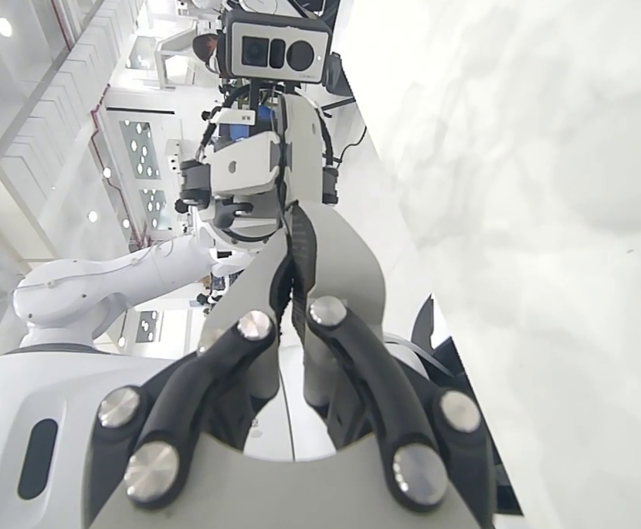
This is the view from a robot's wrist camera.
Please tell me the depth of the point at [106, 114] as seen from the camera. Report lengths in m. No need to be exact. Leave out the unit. 4.87
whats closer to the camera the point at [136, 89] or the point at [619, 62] point at [619, 62]
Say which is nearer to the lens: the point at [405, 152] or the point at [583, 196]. point at [583, 196]
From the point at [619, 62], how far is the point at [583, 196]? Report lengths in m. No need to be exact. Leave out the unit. 0.06
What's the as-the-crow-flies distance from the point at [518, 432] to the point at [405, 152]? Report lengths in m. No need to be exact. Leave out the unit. 0.24
